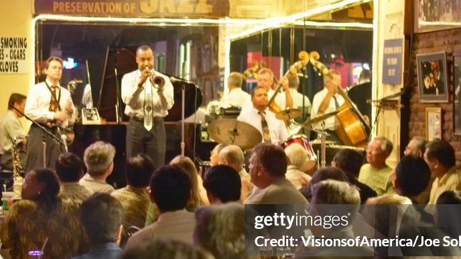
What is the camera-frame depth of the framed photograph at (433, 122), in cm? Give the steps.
Opposite edges: (433, 107), (433, 139)
Physical size across the line of sight ≈ 29.7 cm
Size in the image = 139 - 107 = 32 px
Focal length ≈ 850 px
Depth = focal length × physical size / size in the image = 850 × 29.7 / 32 = 788.9 cm
